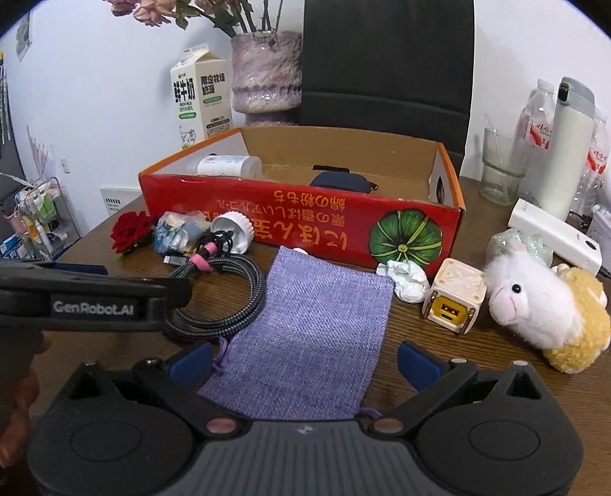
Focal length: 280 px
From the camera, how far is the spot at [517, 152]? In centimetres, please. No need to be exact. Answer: Estimated at 29cm.
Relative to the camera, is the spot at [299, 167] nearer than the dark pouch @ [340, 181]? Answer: No
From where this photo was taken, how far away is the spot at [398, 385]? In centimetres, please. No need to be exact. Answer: Maybe 16cm.
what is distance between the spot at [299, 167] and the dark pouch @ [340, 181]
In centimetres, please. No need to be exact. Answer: Looks like 15cm.
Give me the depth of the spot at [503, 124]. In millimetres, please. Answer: Depth: 360mm.
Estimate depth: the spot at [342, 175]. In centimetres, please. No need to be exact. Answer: I'd say 33cm.
